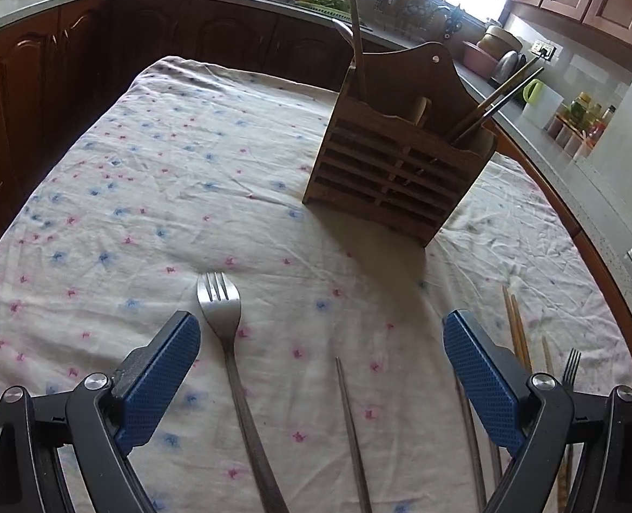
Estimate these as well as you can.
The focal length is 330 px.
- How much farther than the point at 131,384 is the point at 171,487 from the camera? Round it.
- Roughly 6 cm.
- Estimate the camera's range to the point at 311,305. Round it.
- Roughly 25 cm.
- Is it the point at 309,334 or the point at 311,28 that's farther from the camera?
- The point at 311,28.
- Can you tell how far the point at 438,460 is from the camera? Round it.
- Roughly 19 cm.
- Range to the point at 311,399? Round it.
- Roughly 20 cm.
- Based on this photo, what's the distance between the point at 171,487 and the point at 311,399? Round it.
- Roughly 10 cm.
